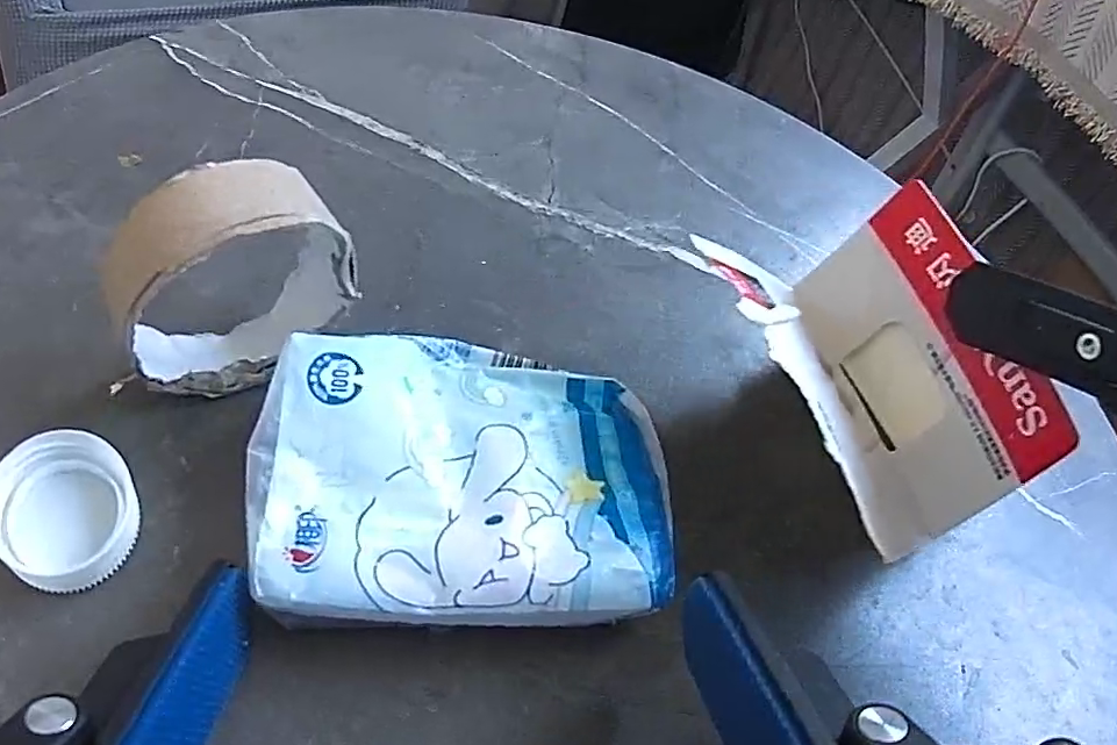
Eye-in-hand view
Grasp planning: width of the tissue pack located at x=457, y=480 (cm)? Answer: 7.7 centimetres
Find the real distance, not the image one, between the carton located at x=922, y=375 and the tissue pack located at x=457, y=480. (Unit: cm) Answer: 11.1 centimetres
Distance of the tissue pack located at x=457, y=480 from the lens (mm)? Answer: 123 millimetres
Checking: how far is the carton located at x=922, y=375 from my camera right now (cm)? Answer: 14.1 centimetres
